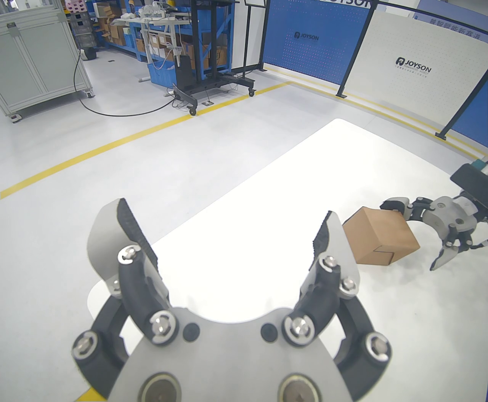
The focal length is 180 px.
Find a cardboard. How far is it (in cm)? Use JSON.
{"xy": [380, 238], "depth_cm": 29.6}
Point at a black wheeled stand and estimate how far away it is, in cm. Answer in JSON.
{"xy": [183, 90], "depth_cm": 199.2}
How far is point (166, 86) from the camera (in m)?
2.427
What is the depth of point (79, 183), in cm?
123.0
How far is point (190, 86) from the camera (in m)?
2.055
